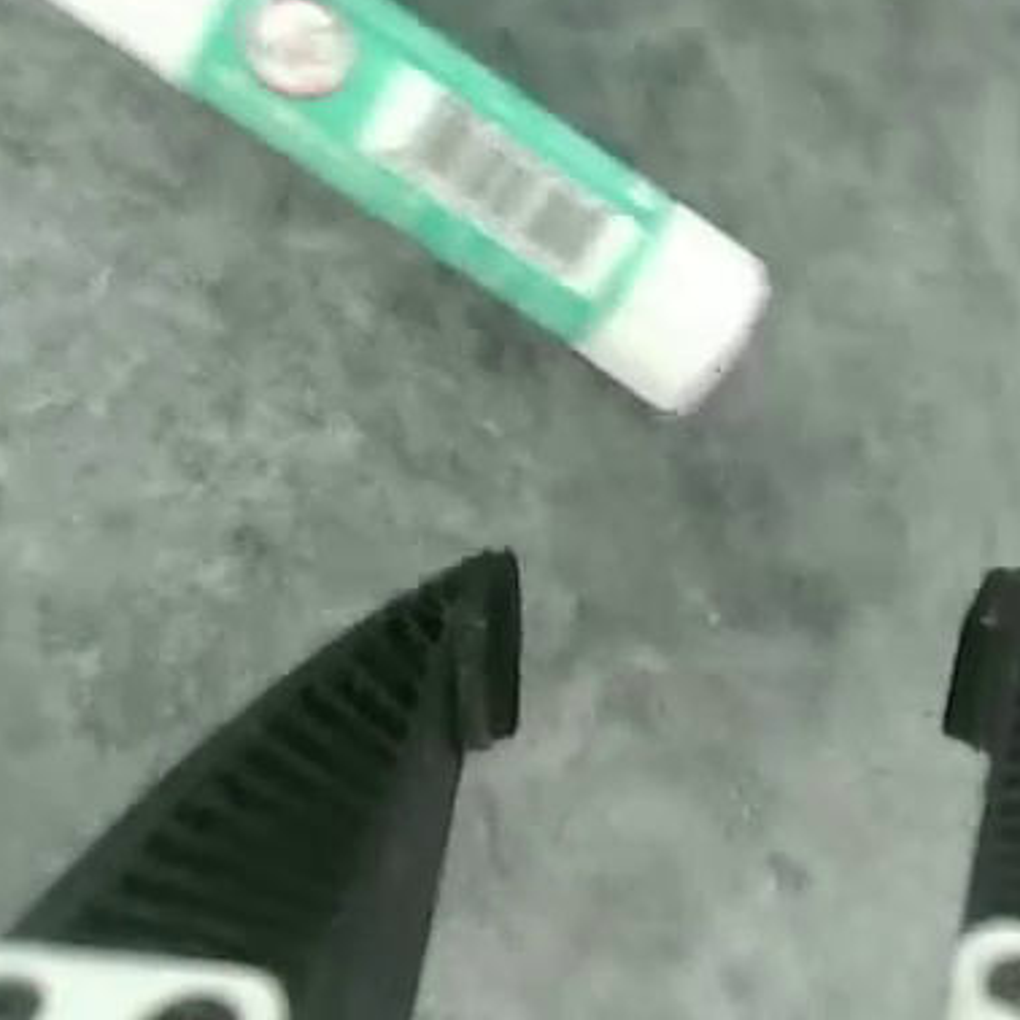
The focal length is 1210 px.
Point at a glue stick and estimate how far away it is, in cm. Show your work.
Location: (379, 130)
Opposite edges: (325, 177), (428, 29)
Size in pixels = sqrt((428 - 325)^2 + (177 - 29)^2) = 180 px
Actual size: about 1.8 cm
Depth = focal length * actual size / size in pixels = 1210 * 1.8 / 180 = 12.1 cm
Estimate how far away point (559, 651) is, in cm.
15.9
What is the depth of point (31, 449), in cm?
14.8
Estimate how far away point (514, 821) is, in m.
0.167
